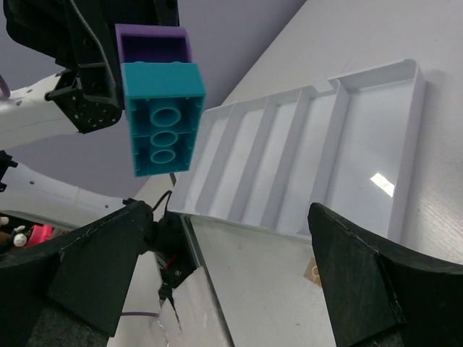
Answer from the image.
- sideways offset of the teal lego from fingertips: Left: 0.029 metres.
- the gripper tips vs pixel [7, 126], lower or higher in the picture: Lower.
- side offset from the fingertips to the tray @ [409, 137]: Right: 0.219 metres.
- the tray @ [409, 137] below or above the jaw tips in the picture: Above.
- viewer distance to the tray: 0.352 metres.
